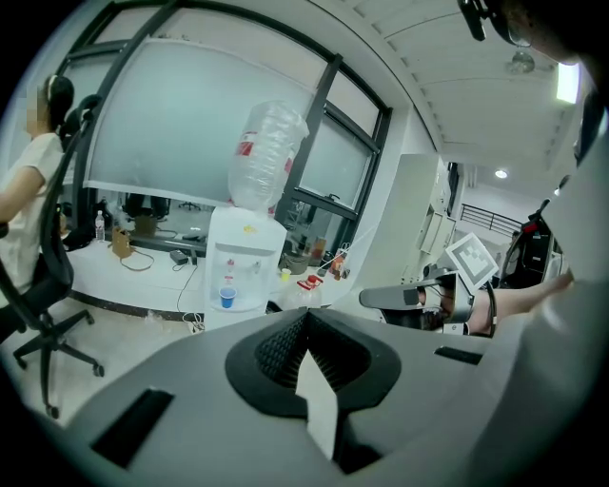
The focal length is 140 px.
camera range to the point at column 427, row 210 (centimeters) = 102.6
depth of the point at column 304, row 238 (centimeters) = 170.9
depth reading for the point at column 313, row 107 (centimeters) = 97.8
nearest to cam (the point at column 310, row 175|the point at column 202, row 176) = point at column 202, row 176
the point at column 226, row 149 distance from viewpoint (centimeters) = 86.1
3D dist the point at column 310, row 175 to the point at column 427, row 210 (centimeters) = 110.3
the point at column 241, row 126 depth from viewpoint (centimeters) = 84.0
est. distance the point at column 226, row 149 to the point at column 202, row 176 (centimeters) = 26.3
